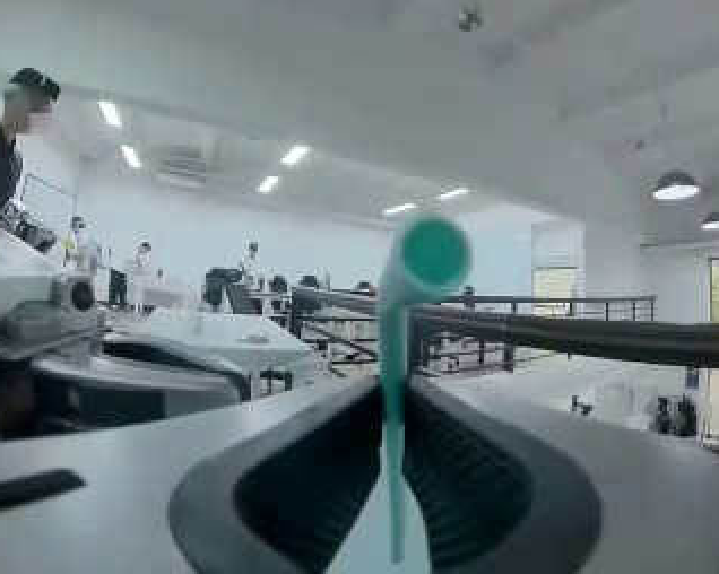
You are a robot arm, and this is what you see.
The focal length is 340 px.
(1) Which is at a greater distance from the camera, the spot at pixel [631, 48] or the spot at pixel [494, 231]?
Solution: The spot at pixel [494, 231]
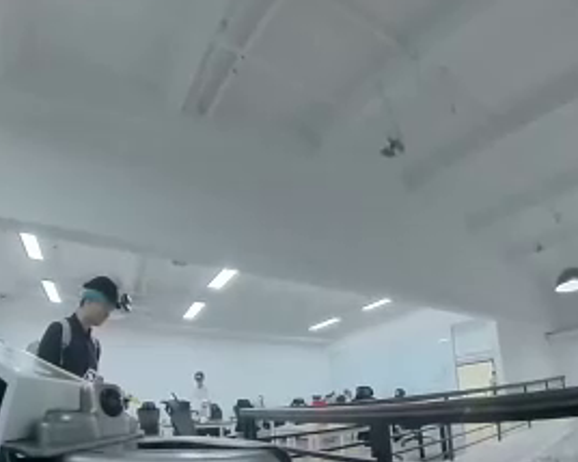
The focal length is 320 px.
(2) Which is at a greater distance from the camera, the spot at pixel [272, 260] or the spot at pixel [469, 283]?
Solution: The spot at pixel [469, 283]
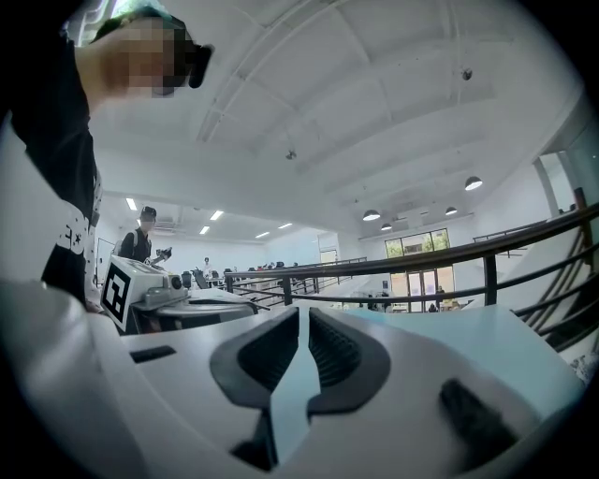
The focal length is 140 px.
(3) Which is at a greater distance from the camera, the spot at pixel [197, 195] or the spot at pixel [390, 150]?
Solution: The spot at pixel [390, 150]
